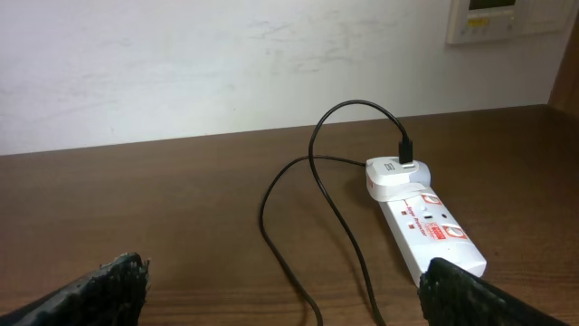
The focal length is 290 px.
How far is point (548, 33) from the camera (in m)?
0.543
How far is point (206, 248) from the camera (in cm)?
34.0
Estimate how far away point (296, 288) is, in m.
0.284
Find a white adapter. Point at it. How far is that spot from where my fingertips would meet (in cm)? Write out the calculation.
Where the fingertips would meet: pixel (286, 270), depth ≈ 9.5 cm
White adapter: pixel (431, 236), depth ≈ 29.2 cm
Ahead = object depth − fingertip depth = 29.2 − 9.5 = 19.7 cm
Right of the fingertips ≈ 14.4 cm
Down from the fingertips ≈ 4.0 cm
Straight-line distance = √(ahead² + right² + down²) = √(19.7² + 14.4² + 4.0²) = 24.7 cm
